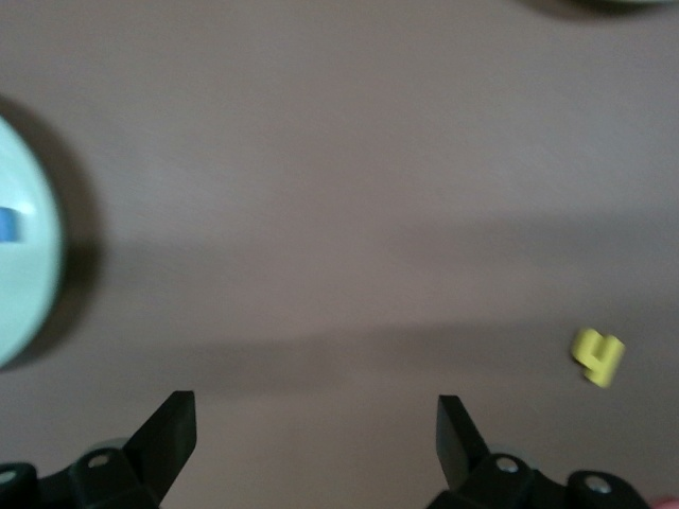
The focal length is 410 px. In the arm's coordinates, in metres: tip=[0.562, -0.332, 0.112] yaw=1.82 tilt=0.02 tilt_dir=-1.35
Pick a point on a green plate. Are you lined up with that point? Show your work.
Green plate: at (32, 233)
Where the gripper would land: (331, 334)
Offset right in the picture ~ -0.196 m
Offset up in the picture ~ 0.074 m
Picture right, in the arm's axes = (cos(yaw), sin(yaw)) = (cos(1.82), sin(1.82)) = (-0.247, 0.969)
Picture up, in the arm's axes = (-sin(yaw), cos(yaw)) = (-0.969, -0.247)
Move = offset right * picture right + offset up * picture up = -0.196 * (-0.247, 0.969) + 0.074 * (-0.969, -0.247) = (-0.023, -0.208) m
Target = tip + move = (0.562, -0.332) + (-0.023, -0.208) = (0.539, -0.540) m
Distance to move = sqrt((-0.023)**2 + (-0.208)**2) = 0.209 m
Lined up (within 0.02 m)? 0.209 >= 0.02, so no
